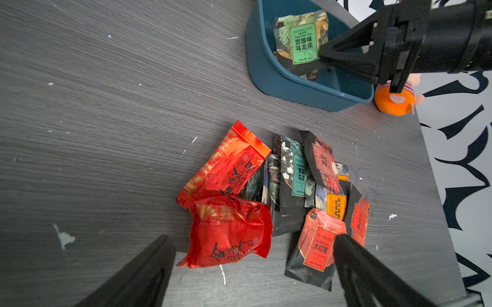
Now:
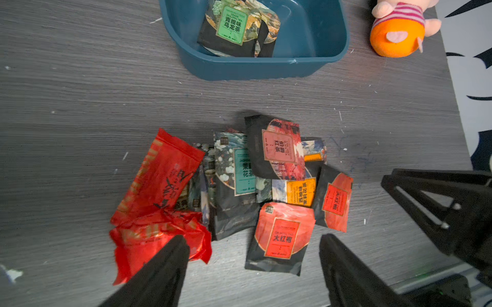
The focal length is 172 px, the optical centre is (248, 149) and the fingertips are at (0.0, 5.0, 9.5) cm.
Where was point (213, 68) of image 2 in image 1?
[284, 83]
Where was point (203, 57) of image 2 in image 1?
[284, 71]
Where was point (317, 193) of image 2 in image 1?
[348, 210]
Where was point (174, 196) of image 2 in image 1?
[239, 185]
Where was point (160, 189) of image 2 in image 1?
[228, 176]
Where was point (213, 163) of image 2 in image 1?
[278, 161]
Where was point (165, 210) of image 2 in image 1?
[232, 197]
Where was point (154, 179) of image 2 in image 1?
[224, 165]
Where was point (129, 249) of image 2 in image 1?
[205, 225]
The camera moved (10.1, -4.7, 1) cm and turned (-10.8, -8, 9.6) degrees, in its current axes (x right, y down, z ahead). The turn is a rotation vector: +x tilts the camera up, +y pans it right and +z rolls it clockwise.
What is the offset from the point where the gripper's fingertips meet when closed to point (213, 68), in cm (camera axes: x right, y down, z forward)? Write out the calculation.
Same point in image 1: (284, 83)
Lens distortion: small
Corrected for the turn = (284, 83) rotated by (10.8, 8, -9.6) degrees = (299, 31)
Disparity in x = 299 − 213 = 86 px
Pixels from centre = 299 − 248 = 51 px
Depth = (focal length × move right − pixels from centre × move ahead) / disparity = (172 × 10.1 − 51 × 1) / 86 = (1737.2 − 51) / 86 = 1686.2 / 86 = 19.6 cm
Right of the camera ≈ -4.0 cm
Down from the camera ≈ -8.6 cm
From the fingertips = (right, down, depth) − fingertips = (-4.0, -8.6, 19.6) − (0.0, 5.0, 9.5) = (-4.0, -13.6, 10.1) cm
Is that point where the fingertips would close? no
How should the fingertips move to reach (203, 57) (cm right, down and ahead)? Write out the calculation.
Same point in image 1: (284, 71)
Lens distortion: small
Corrected for the turn = (284, 71) rotated by (10.8, 8, -9.6) degrees = (297, 16)
Disparity in x = 297 − 203 = 94 px
Pixels from centre = 297 − 248 = 49 px
Depth = (focal length × move right − pixels from centre × move ahead) / disparity = (172 × 10.1 − 49 × 1) / 94 = (1737.2 − 49) / 94 = 1688.2 / 94 = 18.0 cm
Right of the camera ≈ -4.7 cm
Down from the camera ≈ -9.0 cm
From the fingertips = (right, down, depth) − fingertips = (-4.7, -9.0, 18.0) − (0.0, 5.0, 9.5) = (-4.7, -14.0, 8.5) cm
Is that point where the fingertips would close? no
